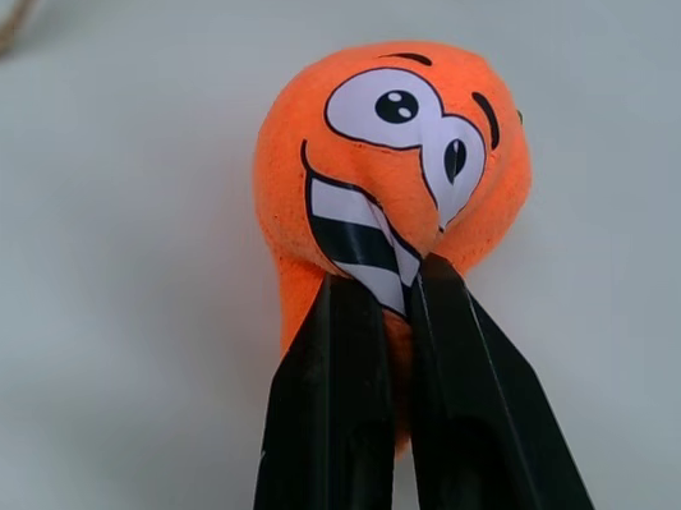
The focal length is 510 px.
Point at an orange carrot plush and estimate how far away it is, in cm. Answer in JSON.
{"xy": [390, 162], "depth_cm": 8.0}
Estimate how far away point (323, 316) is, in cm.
7.2
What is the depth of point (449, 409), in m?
0.06
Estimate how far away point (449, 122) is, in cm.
8.5
